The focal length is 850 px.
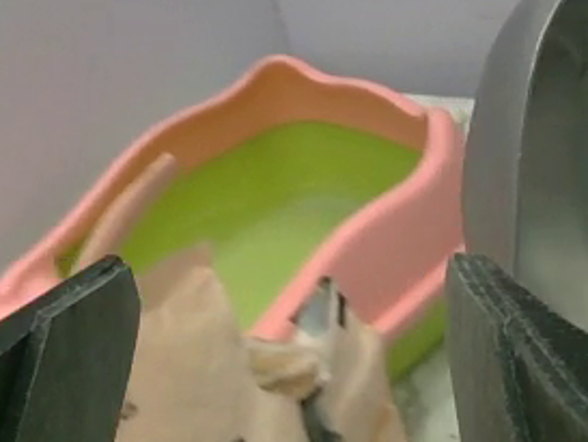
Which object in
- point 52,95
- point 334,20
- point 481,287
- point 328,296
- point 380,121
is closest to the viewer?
point 481,287

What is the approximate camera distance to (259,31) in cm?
96.8

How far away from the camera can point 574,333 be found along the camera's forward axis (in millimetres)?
103

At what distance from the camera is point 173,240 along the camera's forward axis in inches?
29.35

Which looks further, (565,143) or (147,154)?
(147,154)

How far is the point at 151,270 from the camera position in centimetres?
32.0

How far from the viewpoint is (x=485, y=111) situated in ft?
0.694

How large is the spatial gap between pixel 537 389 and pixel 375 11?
887mm

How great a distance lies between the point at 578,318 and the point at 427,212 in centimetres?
32.0

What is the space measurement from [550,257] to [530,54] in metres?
0.064

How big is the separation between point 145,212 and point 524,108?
1.839 feet

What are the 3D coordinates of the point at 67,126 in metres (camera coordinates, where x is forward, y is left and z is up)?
(0.744, 0.198, 0.083)

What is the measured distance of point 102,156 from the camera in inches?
30.93

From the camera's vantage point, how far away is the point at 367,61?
98.5 cm

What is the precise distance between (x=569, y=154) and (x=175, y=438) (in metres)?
0.178

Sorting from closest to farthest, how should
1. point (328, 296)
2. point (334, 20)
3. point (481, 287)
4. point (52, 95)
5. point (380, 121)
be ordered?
point (481, 287) → point (328, 296) → point (380, 121) → point (52, 95) → point (334, 20)

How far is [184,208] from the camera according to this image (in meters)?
0.745

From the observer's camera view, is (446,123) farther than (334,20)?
No

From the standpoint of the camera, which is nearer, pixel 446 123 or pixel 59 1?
pixel 446 123

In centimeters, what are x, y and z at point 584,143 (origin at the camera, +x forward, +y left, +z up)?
(23.9, -8.4, 2.2)

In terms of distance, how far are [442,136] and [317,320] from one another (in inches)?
7.52

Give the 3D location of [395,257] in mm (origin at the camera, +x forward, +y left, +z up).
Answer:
(539, -65, -23)

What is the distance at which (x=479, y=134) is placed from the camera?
0.215 metres
